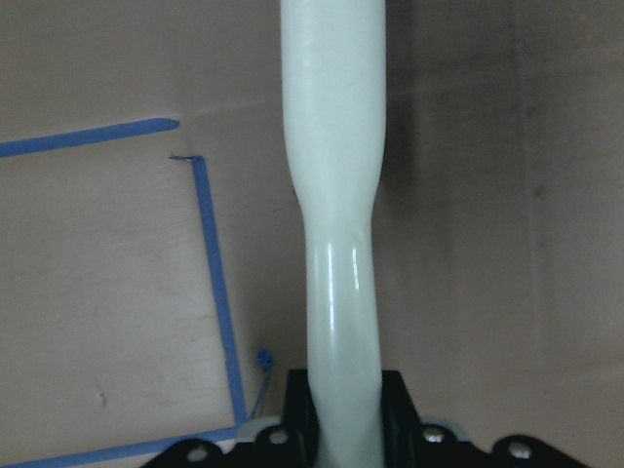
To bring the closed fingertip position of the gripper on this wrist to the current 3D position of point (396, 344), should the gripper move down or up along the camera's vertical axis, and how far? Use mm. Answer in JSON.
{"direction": "down", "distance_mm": 27}

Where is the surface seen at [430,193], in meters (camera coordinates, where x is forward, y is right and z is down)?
(0.337, 0.086, -0.032)

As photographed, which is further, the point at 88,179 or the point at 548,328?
the point at 548,328

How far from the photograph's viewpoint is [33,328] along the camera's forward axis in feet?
1.119

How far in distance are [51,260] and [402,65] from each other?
0.965 ft

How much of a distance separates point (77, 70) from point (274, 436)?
1.011 ft

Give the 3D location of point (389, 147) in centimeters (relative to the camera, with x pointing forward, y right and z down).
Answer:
(33.2, 5.5, -6.5)

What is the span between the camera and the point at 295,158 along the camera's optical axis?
160 millimetres

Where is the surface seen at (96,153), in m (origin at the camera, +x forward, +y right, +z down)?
(0.326, -0.158, -0.059)

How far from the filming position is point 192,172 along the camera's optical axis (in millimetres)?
330

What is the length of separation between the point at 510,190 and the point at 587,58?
109mm

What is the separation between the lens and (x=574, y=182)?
339 mm

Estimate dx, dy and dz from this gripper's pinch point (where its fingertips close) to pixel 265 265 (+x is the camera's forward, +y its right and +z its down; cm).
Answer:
(18.0, -4.9, -3.5)

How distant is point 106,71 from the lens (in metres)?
0.319

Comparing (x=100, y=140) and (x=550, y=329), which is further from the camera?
(x=550, y=329)

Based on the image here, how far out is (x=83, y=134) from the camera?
324mm

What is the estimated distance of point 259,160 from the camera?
330 millimetres

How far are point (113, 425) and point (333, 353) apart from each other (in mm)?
284

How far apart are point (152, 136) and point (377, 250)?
185 mm

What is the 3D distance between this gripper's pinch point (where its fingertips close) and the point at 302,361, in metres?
0.195

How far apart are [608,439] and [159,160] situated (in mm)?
415

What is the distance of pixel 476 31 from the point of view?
0.323 meters

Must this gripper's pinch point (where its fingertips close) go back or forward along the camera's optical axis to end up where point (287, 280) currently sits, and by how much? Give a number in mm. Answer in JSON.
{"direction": "forward", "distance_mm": 182}

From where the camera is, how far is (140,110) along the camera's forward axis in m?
0.323
